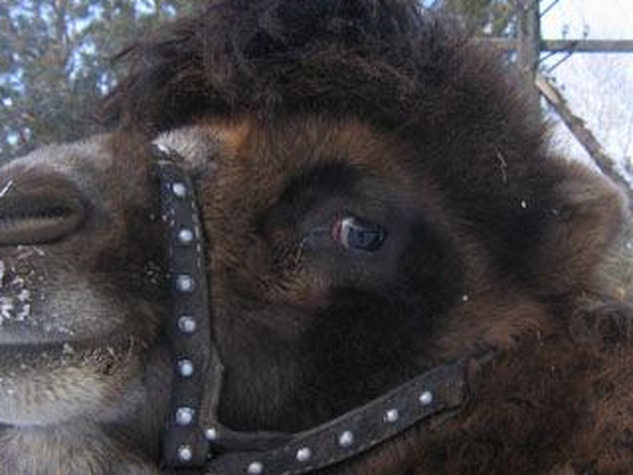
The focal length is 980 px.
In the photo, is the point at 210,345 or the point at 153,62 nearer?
the point at 210,345

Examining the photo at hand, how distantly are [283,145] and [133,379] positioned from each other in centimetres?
72

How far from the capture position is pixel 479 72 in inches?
112

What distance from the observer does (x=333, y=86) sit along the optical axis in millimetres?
2633

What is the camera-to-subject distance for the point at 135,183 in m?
2.41

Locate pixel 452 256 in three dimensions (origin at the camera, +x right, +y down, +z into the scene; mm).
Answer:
(355, 48, 2565)

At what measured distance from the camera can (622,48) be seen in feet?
50.2

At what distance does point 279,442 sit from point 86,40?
652 inches

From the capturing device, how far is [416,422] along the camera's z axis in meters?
2.32

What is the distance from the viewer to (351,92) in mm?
2634

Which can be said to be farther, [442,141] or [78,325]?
[442,141]

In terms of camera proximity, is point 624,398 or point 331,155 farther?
point 331,155

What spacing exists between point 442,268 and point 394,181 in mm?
263

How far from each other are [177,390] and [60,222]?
18.5 inches

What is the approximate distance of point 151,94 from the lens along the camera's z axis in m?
2.85

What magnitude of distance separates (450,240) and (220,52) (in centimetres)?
82

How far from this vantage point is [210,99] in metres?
2.76

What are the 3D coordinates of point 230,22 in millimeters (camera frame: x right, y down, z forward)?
(-242, -606, 2757)

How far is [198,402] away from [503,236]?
37.2 inches

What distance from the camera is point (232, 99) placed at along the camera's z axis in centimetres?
267

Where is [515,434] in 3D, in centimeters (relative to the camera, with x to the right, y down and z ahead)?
(44, 43, 218)
